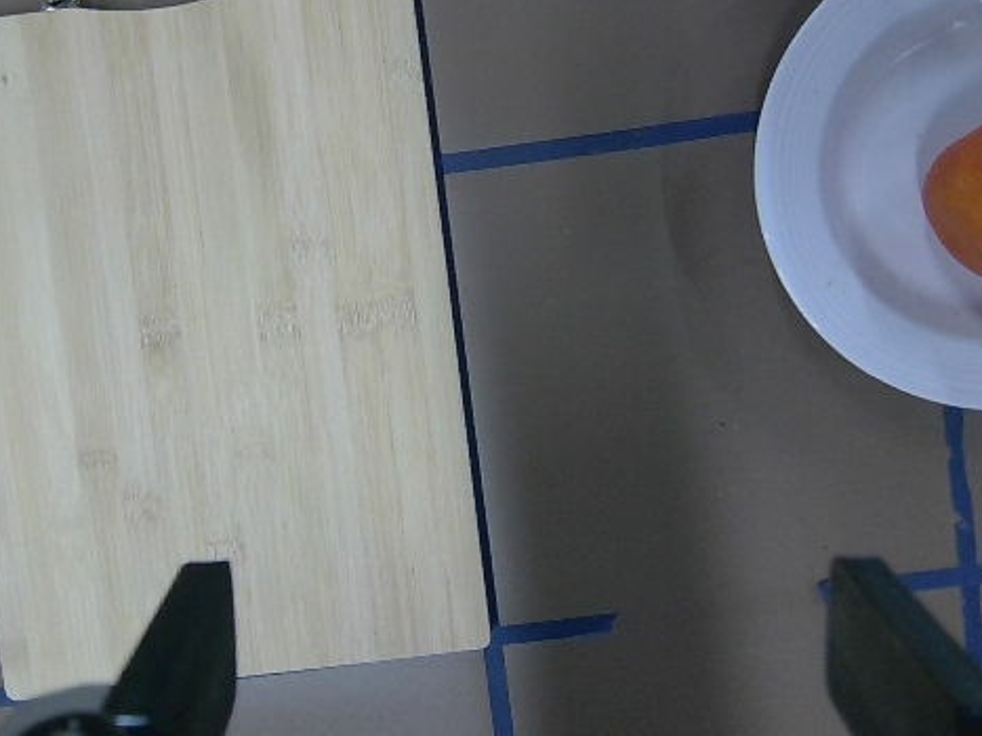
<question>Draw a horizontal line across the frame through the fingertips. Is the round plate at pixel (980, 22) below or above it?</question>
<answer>above</answer>
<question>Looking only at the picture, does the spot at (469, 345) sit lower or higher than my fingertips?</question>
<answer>higher</answer>
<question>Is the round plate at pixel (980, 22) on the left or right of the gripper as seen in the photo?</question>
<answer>right</answer>
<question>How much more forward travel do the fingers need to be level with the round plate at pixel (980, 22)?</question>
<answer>312 millimetres</answer>
